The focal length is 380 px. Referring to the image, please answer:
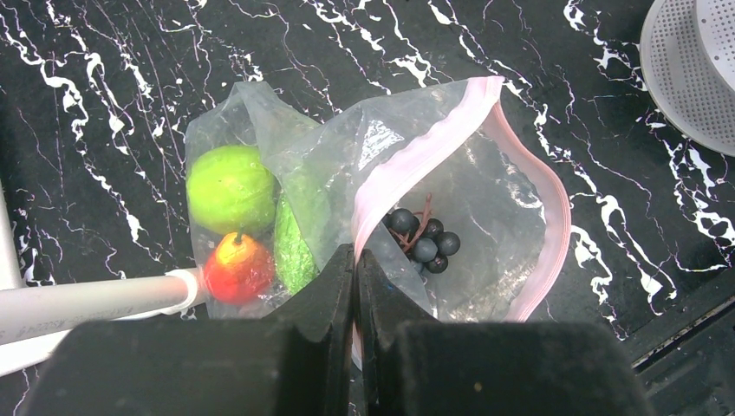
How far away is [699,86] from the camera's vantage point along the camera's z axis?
1.004 feet

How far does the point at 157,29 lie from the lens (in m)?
0.39

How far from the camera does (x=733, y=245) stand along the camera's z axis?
1.060 feet

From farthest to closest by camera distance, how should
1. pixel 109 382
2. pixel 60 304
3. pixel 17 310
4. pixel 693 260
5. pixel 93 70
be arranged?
pixel 93 70 → pixel 693 260 → pixel 60 304 → pixel 17 310 → pixel 109 382

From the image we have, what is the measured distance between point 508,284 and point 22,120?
1.725 feet

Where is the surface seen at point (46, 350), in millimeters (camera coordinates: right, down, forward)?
(-296, 131, 349)

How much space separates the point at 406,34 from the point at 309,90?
0.360 ft

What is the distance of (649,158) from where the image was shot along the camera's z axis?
336mm

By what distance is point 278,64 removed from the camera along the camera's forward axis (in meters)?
0.38

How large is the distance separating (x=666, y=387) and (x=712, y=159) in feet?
0.67

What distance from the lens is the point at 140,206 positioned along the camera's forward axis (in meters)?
0.38

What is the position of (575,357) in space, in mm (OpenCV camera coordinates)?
(18, 12, 31)

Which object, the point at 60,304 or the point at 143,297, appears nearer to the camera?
the point at 60,304

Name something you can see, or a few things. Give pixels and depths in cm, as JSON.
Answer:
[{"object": "zip-top bag", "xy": [485, 165], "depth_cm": 34.9}, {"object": "round green fruit", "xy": [230, 186], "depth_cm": 30.1}, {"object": "red-yellow fruit", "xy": [238, 267], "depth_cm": 31.2}]

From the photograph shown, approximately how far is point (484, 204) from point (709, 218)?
0.20m

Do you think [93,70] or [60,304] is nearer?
[60,304]

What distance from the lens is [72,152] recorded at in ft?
1.27

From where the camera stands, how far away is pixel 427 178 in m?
0.35
